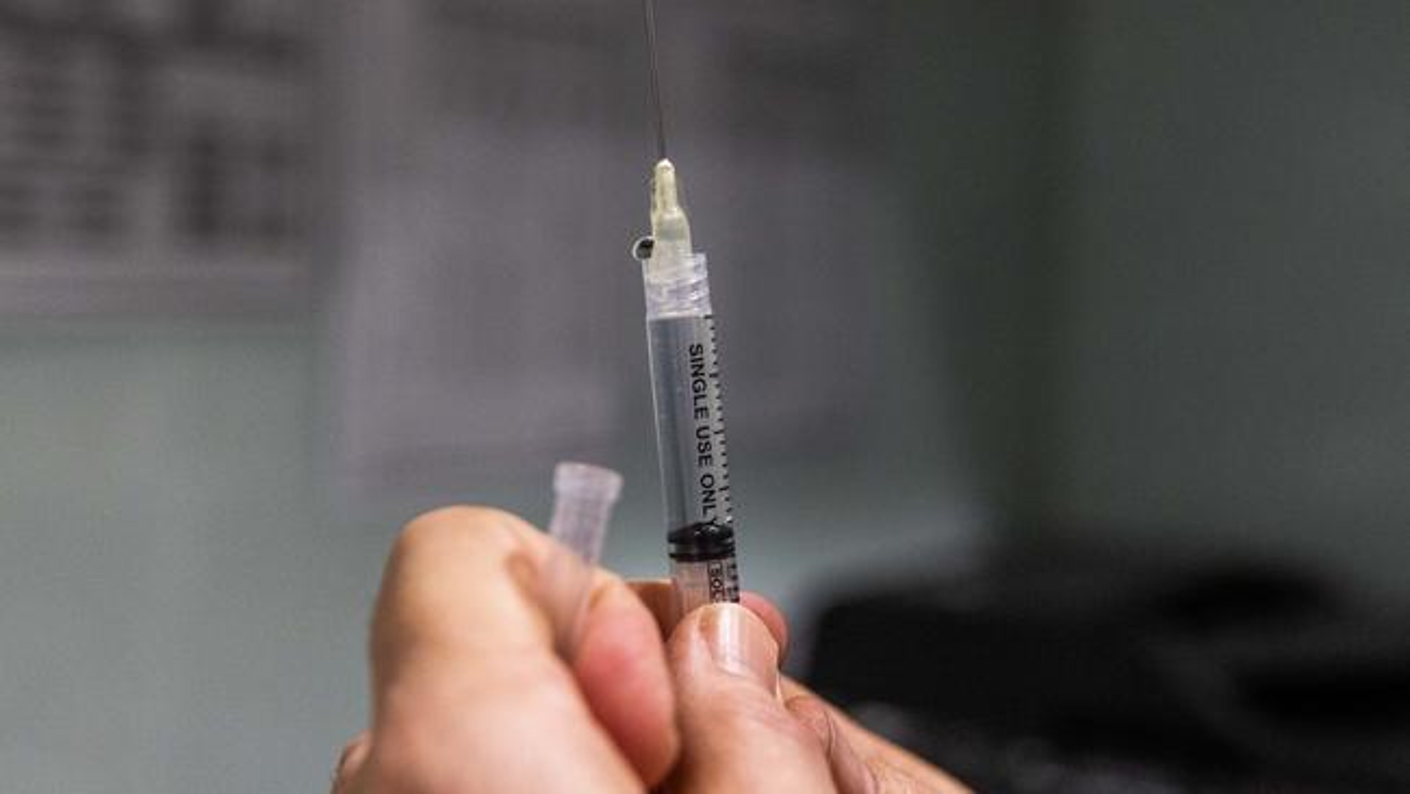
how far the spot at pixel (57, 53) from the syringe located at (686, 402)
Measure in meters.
0.166
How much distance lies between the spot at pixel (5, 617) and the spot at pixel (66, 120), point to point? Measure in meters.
0.098
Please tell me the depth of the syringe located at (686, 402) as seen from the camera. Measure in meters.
0.283
